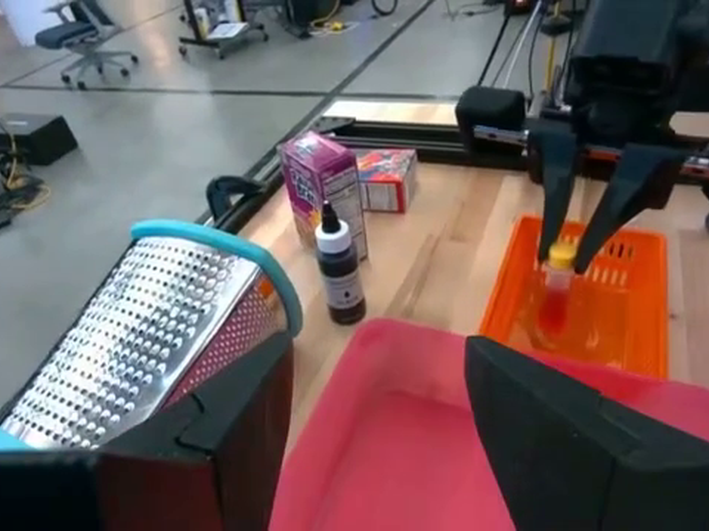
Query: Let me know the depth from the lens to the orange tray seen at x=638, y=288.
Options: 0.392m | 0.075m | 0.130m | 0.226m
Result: 0.392m
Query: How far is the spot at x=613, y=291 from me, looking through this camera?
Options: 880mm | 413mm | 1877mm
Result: 413mm
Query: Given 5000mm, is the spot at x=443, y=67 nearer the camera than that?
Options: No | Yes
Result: Yes
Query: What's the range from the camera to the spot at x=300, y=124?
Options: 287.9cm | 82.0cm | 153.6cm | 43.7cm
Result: 287.9cm
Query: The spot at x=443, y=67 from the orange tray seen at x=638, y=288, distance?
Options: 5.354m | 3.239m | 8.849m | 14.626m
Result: 3.239m
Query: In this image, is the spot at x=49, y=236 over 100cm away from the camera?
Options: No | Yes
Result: Yes
